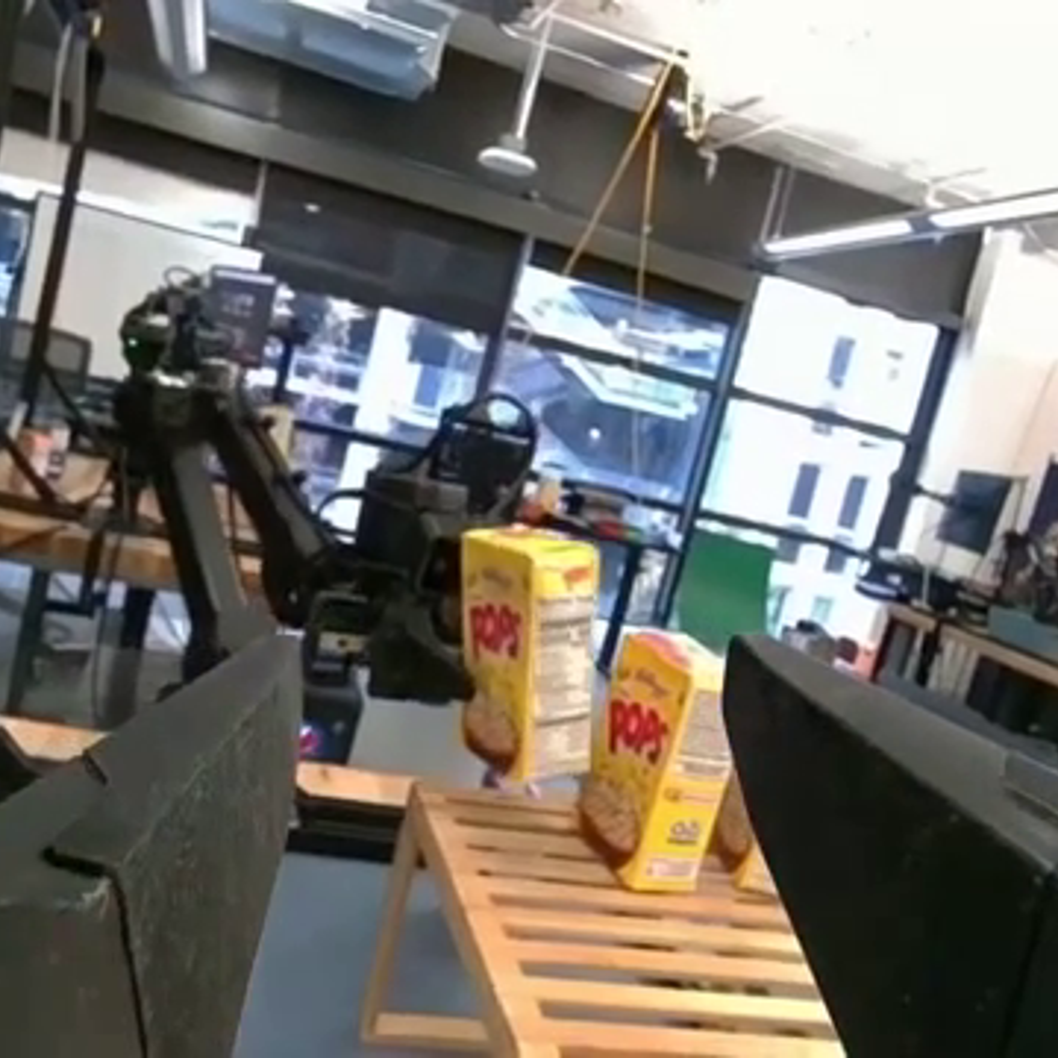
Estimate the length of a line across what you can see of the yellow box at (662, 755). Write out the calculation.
Real size ≈ 13.2 cm
Endpoints: (630, 889), (690, 640)
Size in the image = √((690 - 630)² + (889 - 640)²) = 256 px
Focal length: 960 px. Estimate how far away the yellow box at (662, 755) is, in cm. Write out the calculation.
Depth = focal length · real size / size in the image = 960 · 13.2 / 256 = 49.5 cm
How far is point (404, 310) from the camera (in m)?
4.48
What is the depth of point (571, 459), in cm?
474.7
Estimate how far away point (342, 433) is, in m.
4.51
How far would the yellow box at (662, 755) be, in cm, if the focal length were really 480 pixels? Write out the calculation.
Depth = focal length · real size / size in the image = 480 · 13.2 / 256 = 24.8 cm
